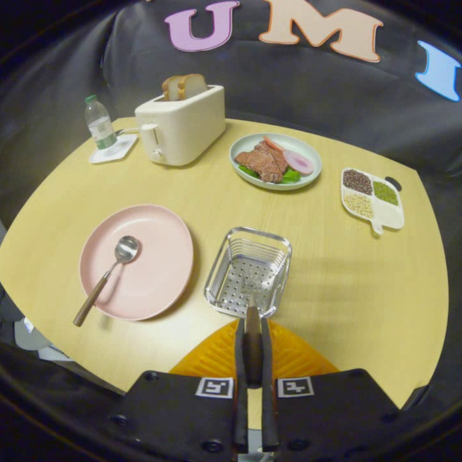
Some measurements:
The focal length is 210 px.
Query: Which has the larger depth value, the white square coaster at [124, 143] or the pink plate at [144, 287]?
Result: The white square coaster
